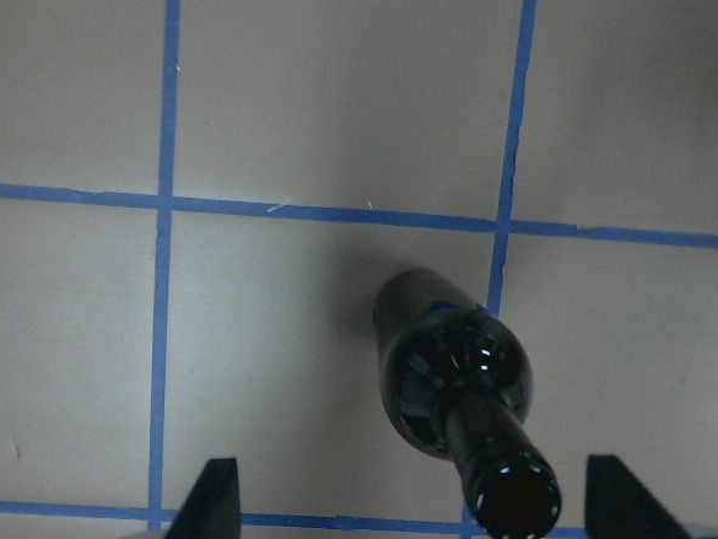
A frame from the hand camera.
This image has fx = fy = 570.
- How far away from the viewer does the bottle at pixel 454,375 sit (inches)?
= 9.6
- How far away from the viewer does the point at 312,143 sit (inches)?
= 15.7
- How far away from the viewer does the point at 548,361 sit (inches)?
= 16.8
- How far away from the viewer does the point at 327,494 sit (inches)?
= 17.3
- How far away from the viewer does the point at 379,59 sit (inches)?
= 15.4
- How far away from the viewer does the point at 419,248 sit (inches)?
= 16.2
